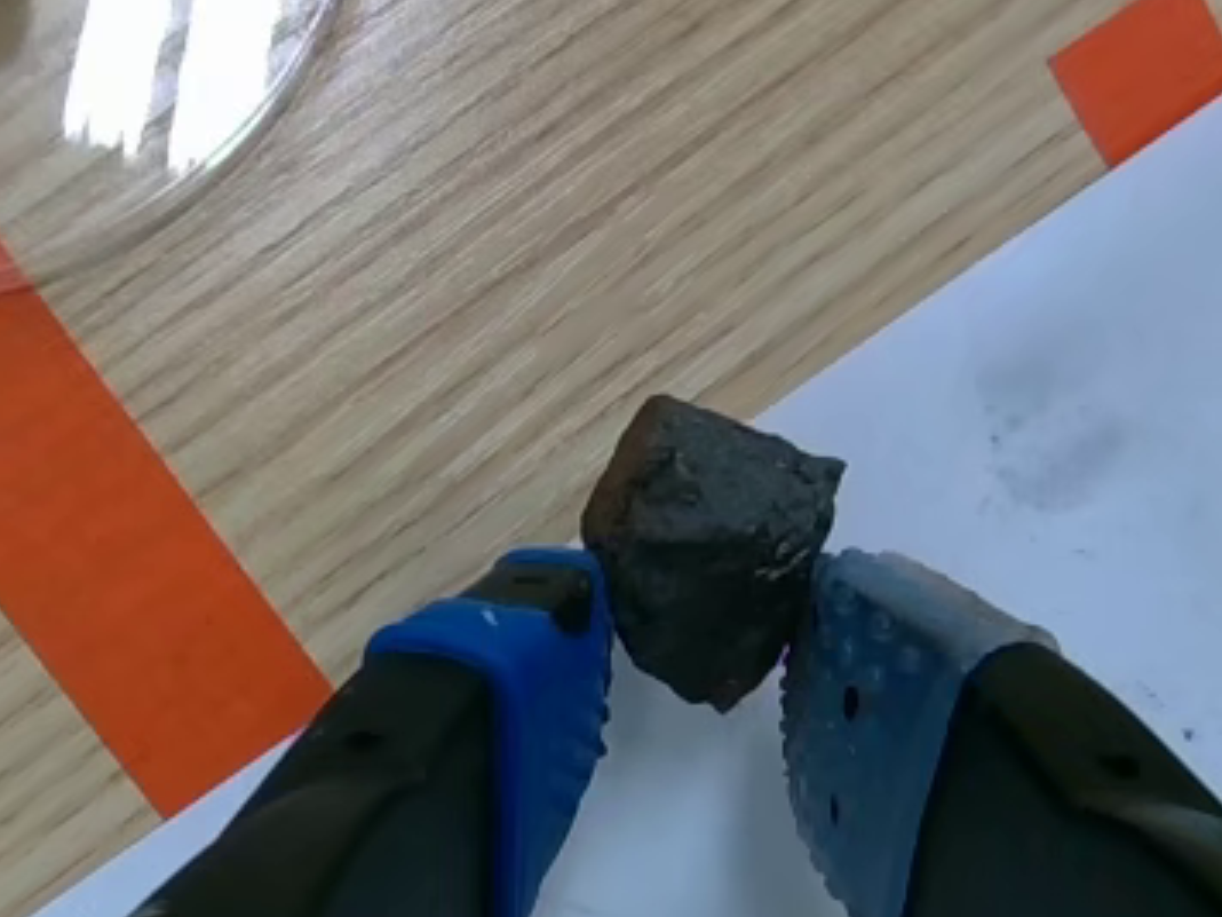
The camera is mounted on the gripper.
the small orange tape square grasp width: 1.3 centimetres
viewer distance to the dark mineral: 13.2 centimetres
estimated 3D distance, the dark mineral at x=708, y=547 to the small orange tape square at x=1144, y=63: 7.0 centimetres
